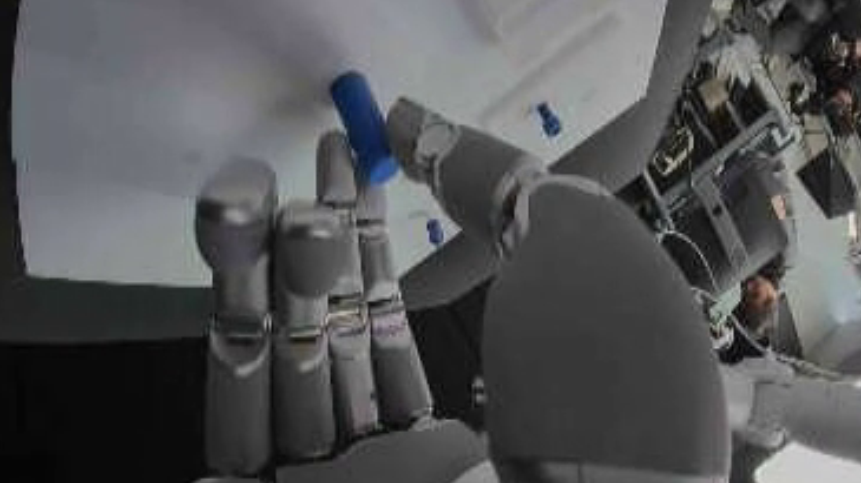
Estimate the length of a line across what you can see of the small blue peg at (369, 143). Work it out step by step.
True size ≈ 4.4 cm
Edges: (345, 71), (384, 185)
Apparent size = √((384 - 345)² + (185 - 71)²) = 120 px
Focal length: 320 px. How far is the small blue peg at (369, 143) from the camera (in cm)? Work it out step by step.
Depth = focal length · true size / apparent size = 320 · 4.4 / 120 = 11.7 cm
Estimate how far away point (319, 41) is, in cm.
11.1
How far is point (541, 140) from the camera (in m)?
0.27
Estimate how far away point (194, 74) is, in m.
0.09
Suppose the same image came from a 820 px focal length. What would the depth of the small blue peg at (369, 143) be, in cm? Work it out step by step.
Depth = focal length · true size / apparent size = 820 · 4.4 / 120 = 30.1 cm
